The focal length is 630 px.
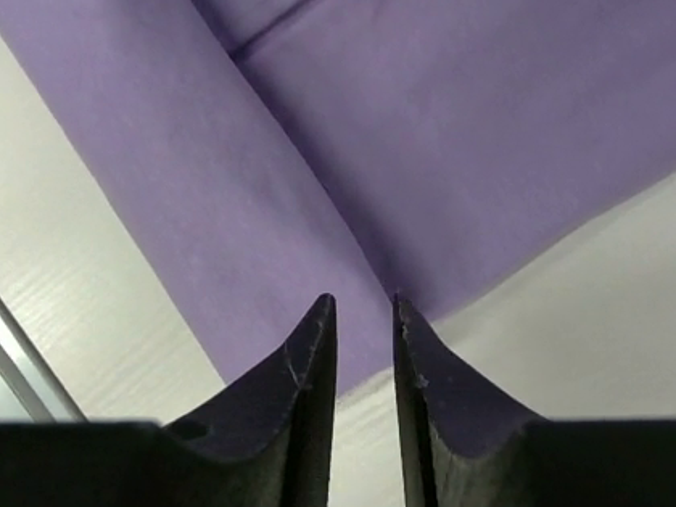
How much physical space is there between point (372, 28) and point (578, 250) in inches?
4.55

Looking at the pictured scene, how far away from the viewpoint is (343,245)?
222 mm

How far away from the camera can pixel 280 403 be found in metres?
0.087

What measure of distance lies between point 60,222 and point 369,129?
5.83 inches

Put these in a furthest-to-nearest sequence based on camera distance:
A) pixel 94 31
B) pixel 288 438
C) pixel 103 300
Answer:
pixel 103 300 → pixel 94 31 → pixel 288 438

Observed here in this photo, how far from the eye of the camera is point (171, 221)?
0.235 m

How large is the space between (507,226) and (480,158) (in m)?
0.028

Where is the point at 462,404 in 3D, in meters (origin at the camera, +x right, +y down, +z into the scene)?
(0.017, 0.020, 0.086)

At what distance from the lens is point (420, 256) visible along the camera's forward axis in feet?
0.814

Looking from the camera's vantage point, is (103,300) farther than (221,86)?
Yes

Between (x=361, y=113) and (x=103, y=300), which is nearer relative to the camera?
(x=361, y=113)

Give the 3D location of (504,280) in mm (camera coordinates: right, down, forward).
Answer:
(65, 11, 243)

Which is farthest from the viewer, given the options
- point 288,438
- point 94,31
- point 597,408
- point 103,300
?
point 103,300

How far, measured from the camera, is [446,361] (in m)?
0.104

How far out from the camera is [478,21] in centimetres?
22.8

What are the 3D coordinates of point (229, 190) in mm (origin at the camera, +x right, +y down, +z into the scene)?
(-38, -22, 223)

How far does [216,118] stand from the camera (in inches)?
8.76

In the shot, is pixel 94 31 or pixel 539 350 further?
pixel 539 350

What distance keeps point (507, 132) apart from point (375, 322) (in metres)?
0.087

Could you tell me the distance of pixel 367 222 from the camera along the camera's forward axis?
25.1 centimetres

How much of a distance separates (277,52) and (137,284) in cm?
11.9

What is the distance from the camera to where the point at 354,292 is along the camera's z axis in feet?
0.706

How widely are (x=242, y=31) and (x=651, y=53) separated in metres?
0.155
